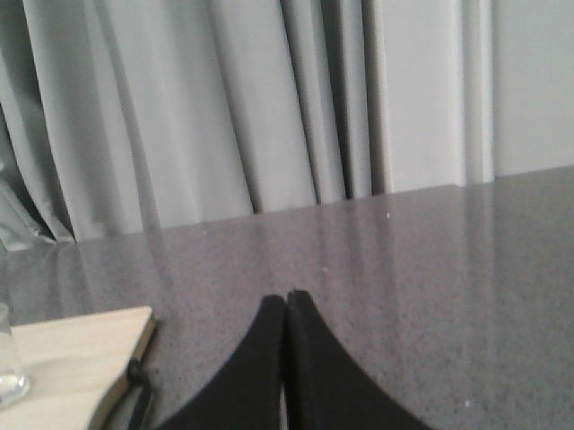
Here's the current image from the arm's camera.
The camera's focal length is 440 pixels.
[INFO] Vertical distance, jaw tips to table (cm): 14
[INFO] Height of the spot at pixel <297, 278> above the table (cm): 0
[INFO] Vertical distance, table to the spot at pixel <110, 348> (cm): 2
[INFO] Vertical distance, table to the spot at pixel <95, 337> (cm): 2
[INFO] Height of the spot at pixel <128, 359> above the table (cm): 2
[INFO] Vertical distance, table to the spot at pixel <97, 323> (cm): 2
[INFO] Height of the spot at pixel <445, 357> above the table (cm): 0
